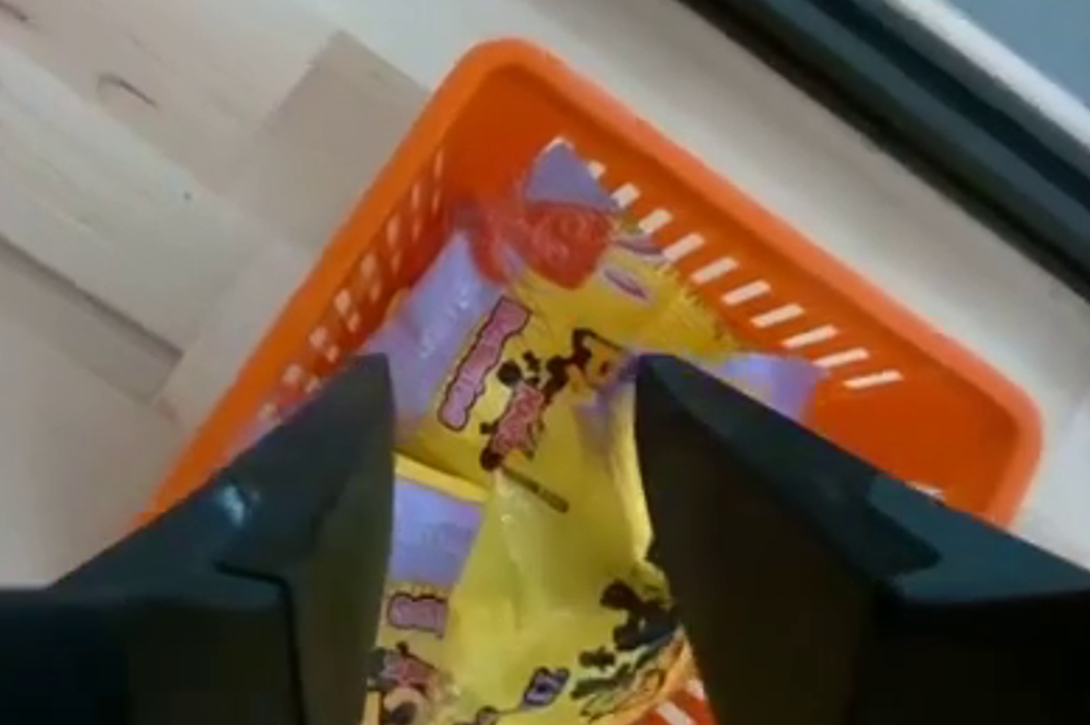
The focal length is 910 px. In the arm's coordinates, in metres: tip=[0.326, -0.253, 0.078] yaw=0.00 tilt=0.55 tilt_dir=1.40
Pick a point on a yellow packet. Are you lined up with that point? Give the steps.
Yellow packet: pixel (525, 449)
Where the gripper would land: (489, 406)
Error right in the image ≈ 0.006 m
Error up in the image ≈ -0.006 m
Image right, in the arm's axes = (cos(yaw), sin(yaw)) = (cos(0.00), sin(0.00)) = (1.000, 0.000)
Image up, in the arm's axes = (-sin(yaw), cos(yaw)) = (0.000, 1.000)
Move = error right × image right + error up × image up = 0.006 × (1.000, 0.000) + (-0.006) × (0.000, 1.000) = (0.006, -0.006) m
New position = tip + move = (0.326, -0.253) + (0.006, -0.006) = (0.332, -0.259) m
Distance to move = √(0.006² + (-0.006)²) = 0.008 m
Lined up (within 0.02 m)? 0.008 < 0.02, so yes
